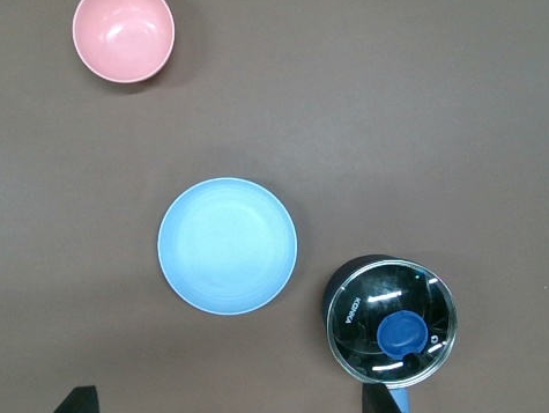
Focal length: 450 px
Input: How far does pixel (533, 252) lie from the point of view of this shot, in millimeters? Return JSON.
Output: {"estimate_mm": 671}
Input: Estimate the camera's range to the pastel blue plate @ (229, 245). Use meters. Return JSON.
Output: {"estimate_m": 0.655}
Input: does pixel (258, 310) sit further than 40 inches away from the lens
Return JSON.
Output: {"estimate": false}
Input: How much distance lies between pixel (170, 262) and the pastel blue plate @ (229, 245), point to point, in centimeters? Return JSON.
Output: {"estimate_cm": 8.8}
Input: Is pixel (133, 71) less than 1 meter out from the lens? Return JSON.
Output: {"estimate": true}
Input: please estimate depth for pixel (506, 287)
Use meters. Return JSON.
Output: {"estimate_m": 0.672}
